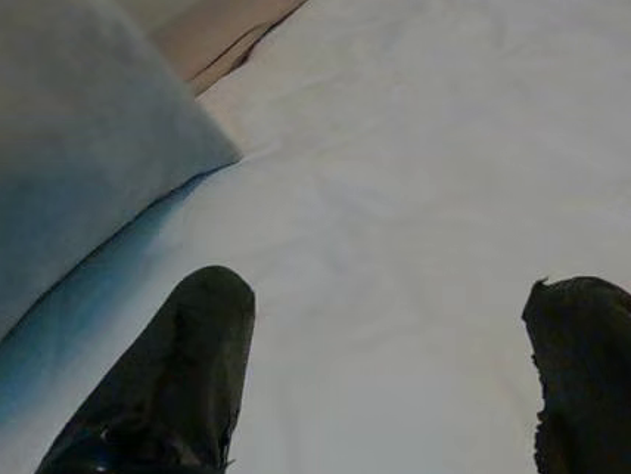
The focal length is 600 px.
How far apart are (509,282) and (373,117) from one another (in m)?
0.21

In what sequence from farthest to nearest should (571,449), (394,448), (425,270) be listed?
1. (425,270)
2. (394,448)
3. (571,449)

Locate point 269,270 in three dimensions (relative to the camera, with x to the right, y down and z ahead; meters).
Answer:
(-0.028, 0.021, 0.363)

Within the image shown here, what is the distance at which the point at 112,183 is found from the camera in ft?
1.32

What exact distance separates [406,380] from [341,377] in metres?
0.03

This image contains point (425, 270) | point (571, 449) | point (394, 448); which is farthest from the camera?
point (425, 270)

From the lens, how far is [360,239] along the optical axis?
36.9 centimetres

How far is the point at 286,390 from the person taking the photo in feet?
0.96

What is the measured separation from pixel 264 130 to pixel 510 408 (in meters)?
0.32

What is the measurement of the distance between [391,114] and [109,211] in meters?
0.23

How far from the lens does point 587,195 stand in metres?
0.36

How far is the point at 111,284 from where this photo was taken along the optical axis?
15.05 inches

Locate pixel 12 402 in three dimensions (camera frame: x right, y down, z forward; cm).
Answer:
(-16.4, 9.0, 32.6)

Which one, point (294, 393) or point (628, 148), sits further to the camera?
point (628, 148)

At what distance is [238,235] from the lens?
39.5cm

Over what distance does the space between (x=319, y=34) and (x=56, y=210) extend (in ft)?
1.18

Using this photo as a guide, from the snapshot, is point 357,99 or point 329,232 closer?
point 329,232

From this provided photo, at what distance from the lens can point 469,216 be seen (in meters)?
0.37

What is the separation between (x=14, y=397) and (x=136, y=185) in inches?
6.33

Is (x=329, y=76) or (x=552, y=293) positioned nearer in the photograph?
(x=552, y=293)

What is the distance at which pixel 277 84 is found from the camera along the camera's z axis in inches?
21.89

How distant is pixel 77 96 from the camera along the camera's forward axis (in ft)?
1.23

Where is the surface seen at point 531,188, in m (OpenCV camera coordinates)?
(0.139, -0.031, 0.375)
